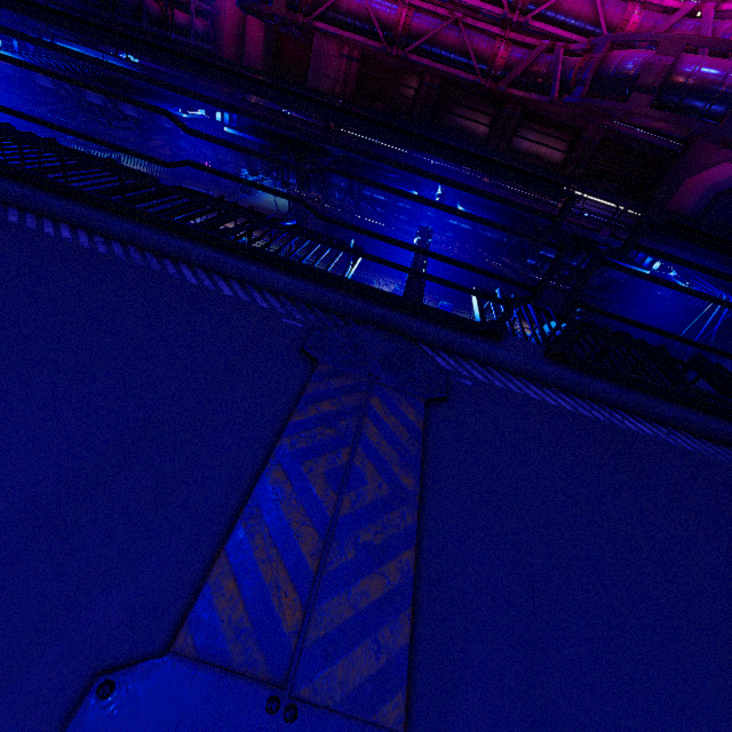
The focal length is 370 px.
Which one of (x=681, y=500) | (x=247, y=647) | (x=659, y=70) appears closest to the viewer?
(x=247, y=647)

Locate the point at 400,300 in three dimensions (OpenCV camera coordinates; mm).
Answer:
(306, -577, 3211)

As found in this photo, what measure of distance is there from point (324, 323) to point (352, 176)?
1126 mm

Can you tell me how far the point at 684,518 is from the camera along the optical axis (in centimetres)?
229

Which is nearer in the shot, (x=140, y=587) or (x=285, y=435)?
(x=140, y=587)

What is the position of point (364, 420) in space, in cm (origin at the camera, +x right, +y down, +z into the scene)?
(-1, 32, 217)

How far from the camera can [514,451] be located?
236 cm

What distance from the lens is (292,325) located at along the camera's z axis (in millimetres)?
2822

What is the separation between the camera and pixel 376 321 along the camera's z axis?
10.3ft

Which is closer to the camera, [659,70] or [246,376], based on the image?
[246,376]

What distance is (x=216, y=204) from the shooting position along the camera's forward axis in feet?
9.98

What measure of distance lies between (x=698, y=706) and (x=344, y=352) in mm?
2389

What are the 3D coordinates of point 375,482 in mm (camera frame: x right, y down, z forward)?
(49, 584, 1841)

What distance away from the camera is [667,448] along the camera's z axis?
2.88m

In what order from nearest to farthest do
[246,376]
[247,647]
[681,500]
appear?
1. [247,647]
2. [246,376]
3. [681,500]

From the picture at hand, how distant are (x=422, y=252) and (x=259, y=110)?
56.9ft

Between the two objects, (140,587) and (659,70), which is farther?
(659,70)

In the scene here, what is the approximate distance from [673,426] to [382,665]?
329 cm

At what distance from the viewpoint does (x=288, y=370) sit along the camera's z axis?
2391mm

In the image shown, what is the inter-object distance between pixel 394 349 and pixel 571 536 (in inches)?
65.0

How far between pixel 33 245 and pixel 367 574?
3.28 m

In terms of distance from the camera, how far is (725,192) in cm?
1584

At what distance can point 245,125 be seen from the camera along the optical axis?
13102 millimetres
